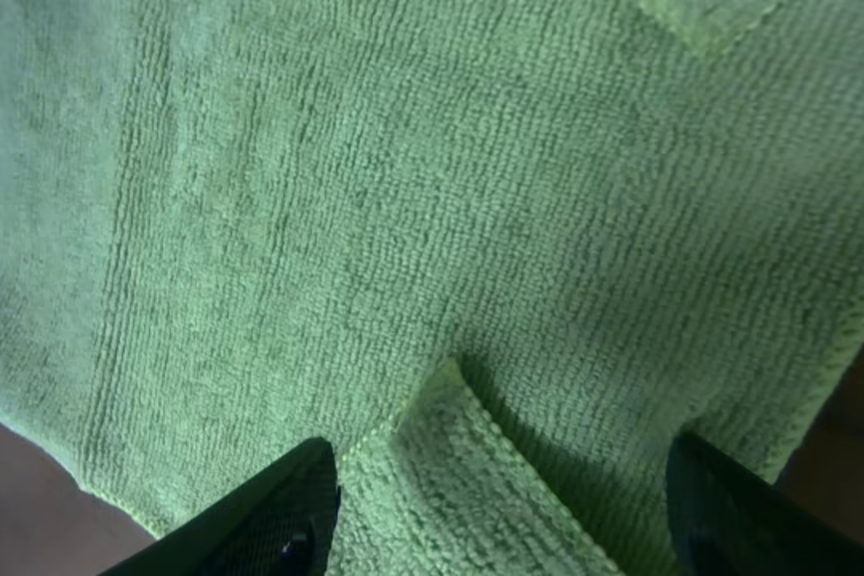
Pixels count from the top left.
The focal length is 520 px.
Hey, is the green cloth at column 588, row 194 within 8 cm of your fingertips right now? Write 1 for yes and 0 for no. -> 1
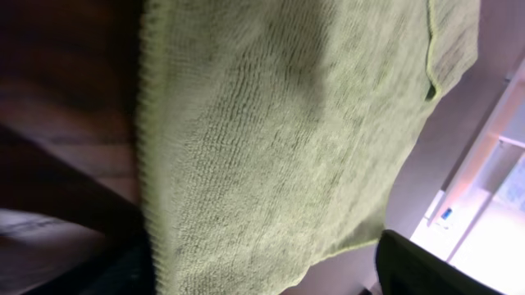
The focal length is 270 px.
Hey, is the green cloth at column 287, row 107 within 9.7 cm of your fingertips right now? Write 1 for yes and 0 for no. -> 1
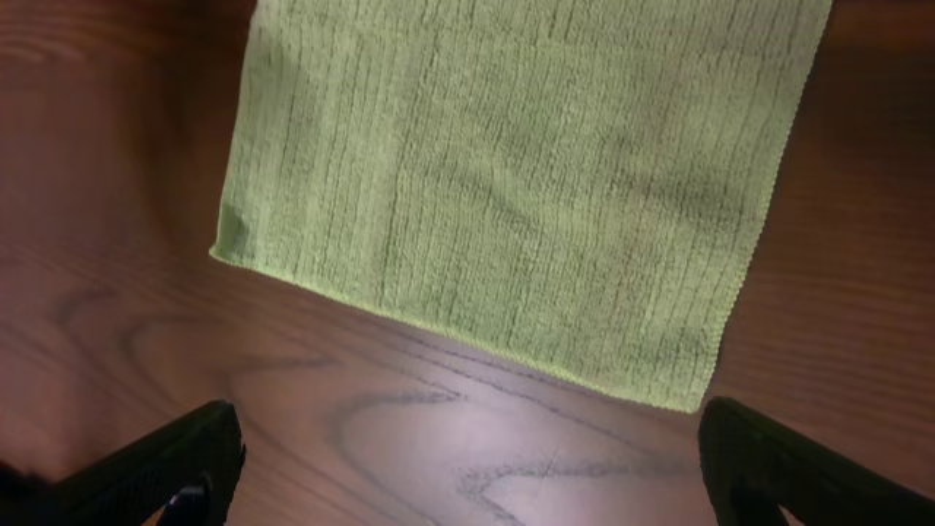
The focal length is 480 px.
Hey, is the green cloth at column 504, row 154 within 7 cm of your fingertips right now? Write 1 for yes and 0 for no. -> 0
